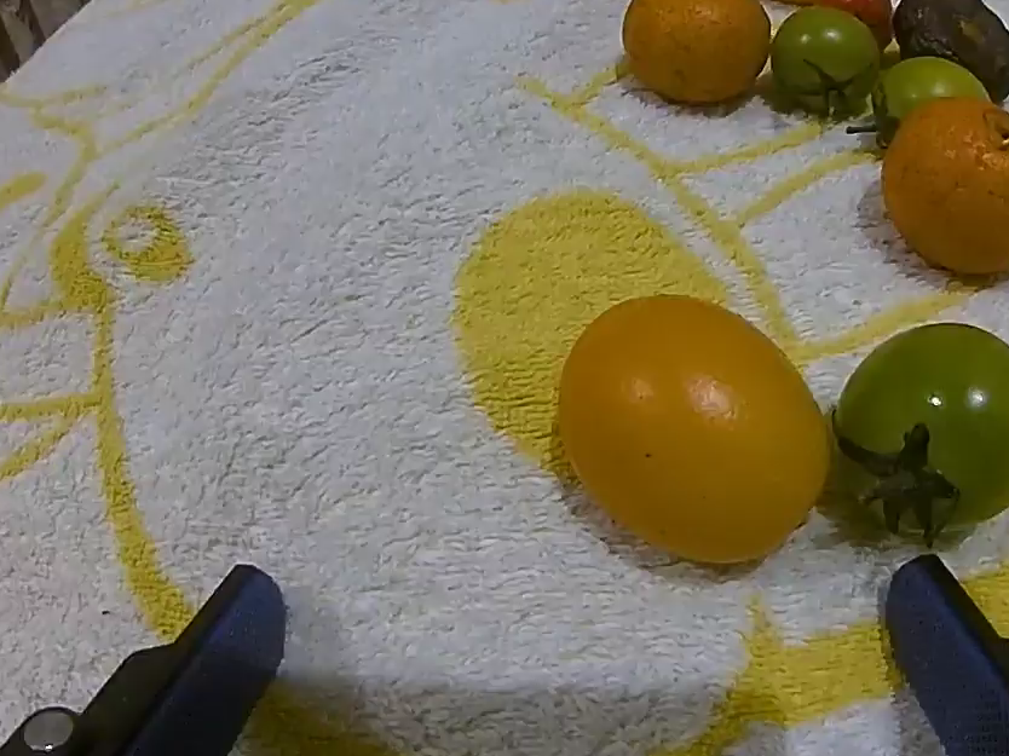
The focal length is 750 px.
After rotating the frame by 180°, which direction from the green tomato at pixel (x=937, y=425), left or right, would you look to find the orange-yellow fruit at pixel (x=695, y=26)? Right.
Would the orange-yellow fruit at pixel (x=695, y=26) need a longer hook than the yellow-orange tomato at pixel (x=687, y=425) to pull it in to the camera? Yes.
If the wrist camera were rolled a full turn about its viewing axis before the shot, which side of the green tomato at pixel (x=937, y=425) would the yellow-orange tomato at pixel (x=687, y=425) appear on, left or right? Left.
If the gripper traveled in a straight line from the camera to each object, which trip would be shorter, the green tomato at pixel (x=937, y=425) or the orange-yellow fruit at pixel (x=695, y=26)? The green tomato.
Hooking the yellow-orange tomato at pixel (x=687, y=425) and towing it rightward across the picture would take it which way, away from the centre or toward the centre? Away from the centre.
